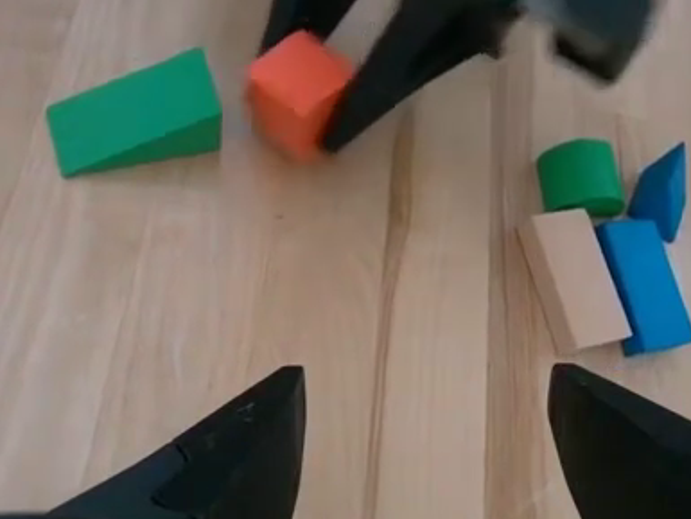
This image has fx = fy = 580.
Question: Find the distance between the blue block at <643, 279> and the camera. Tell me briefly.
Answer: The depth of the blue block at <643, 279> is 10.1 inches.

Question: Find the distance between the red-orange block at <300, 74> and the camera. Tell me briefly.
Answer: The depth of the red-orange block at <300, 74> is 8.1 inches.

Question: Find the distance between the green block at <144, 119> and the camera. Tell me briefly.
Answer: The depth of the green block at <144, 119> is 8.4 inches.

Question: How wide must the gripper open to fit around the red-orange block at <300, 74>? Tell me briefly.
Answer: The red-orange block at <300, 74> is roughly 1.3 inches across.

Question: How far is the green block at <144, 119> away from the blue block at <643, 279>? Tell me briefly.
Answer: Straight-line distance, the green block at <144, 119> to the blue block at <643, 279>: 8.5 inches.

